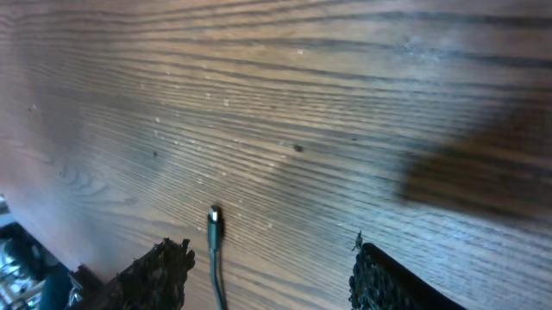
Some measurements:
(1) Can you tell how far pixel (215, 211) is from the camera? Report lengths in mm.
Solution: Depth: 171 mm.
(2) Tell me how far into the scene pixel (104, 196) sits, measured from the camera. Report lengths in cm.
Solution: Maybe 28.4 cm.
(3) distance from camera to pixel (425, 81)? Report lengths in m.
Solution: About 0.088 m from the camera.
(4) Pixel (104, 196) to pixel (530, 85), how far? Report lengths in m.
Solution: My estimate is 0.326 m.
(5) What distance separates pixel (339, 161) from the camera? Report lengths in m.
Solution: It's about 0.116 m away.
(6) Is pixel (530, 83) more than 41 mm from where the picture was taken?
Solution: yes
